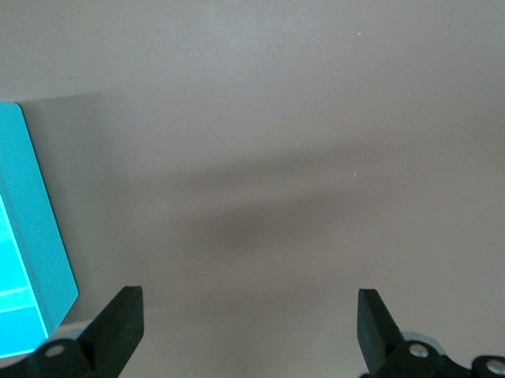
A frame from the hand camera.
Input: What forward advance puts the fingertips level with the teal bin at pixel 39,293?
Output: About 27.6 centimetres, forward only.
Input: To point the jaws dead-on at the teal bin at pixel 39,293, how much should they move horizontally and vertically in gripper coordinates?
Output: The gripper should go 28.5 centimetres left and 13.3 centimetres down.
